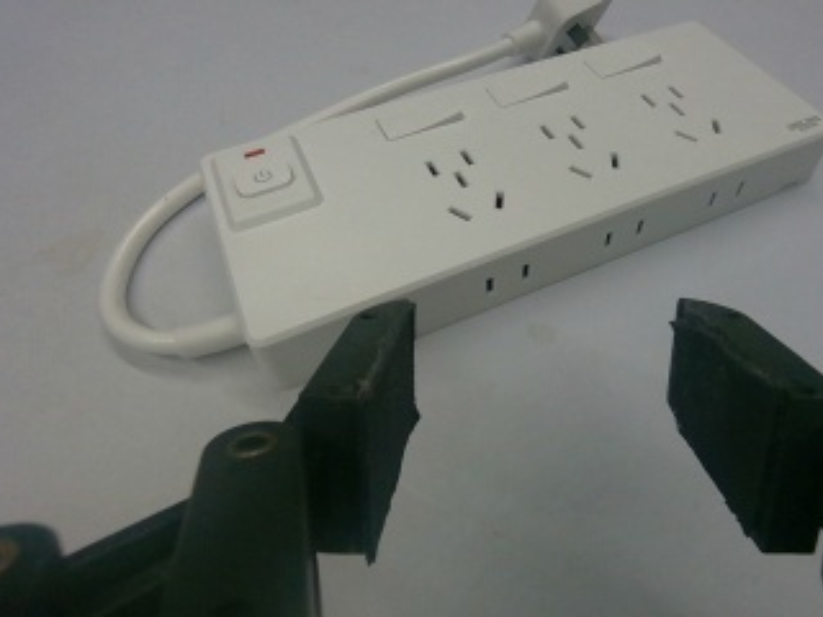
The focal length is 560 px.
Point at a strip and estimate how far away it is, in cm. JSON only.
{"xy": [528, 194], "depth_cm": 17.9}
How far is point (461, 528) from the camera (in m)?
0.143
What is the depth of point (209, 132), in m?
0.237
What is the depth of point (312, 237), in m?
0.168
